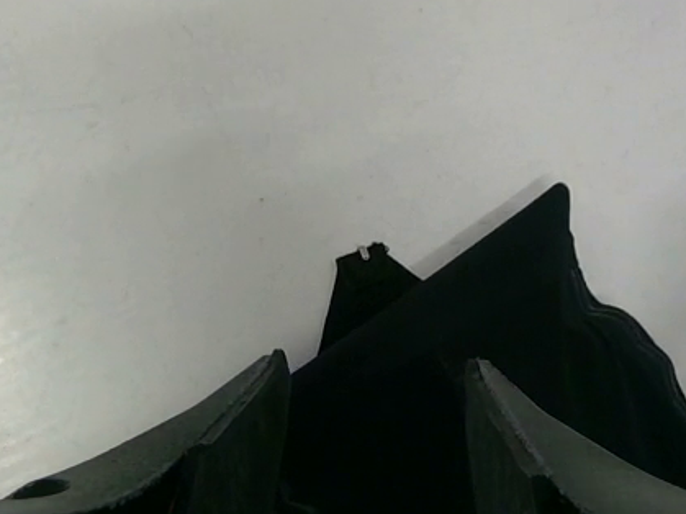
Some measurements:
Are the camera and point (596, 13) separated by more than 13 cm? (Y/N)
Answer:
Y
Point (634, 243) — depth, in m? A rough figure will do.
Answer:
0.28 m
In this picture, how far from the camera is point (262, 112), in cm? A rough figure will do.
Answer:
23 cm
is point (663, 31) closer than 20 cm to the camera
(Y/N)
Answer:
N
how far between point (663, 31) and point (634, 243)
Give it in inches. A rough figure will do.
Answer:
4 in
